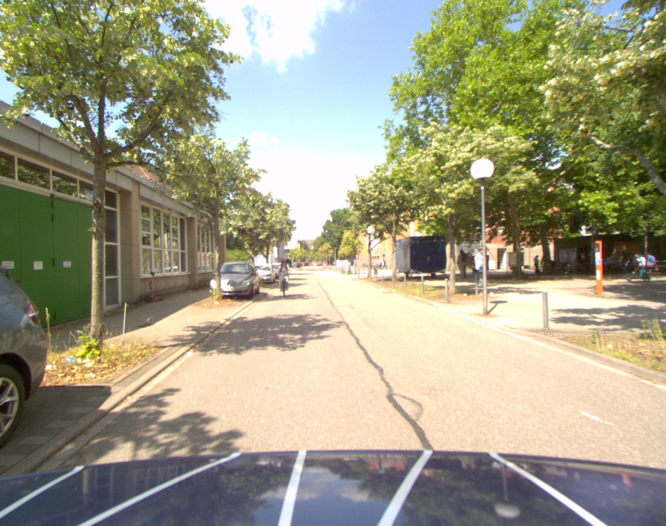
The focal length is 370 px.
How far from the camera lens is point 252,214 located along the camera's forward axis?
21.2m

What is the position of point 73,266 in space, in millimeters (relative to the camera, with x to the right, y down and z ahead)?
(-7502, 107, 10079)

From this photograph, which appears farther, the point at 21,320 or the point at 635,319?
the point at 635,319

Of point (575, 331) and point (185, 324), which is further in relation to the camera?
point (185, 324)

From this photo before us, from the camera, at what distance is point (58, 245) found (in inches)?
371

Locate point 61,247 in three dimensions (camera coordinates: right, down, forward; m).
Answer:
(-7.45, -0.43, 9.54)

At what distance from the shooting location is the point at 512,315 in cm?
1059

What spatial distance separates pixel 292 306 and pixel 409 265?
1444cm

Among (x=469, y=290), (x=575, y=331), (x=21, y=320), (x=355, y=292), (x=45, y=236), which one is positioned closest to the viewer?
(x=21, y=320)

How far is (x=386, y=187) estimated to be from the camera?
876 inches

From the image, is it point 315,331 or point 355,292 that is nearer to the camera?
point 315,331

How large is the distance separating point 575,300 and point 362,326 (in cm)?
777

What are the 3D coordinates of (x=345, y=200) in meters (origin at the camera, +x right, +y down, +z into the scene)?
(0.62, -3.86, 23.38)

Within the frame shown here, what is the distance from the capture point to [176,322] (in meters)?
10.4

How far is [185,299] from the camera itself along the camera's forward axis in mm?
16209

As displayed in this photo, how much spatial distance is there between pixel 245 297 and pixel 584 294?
12.7 m

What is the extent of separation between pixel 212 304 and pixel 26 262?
6.24 metres

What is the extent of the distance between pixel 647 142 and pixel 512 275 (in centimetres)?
1340

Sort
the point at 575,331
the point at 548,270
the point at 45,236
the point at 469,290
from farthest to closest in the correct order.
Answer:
the point at 548,270 > the point at 469,290 > the point at 45,236 > the point at 575,331

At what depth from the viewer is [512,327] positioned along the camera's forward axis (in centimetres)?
912

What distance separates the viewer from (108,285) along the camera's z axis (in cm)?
1245

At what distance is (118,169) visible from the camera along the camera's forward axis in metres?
6.52

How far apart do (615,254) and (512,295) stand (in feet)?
71.6
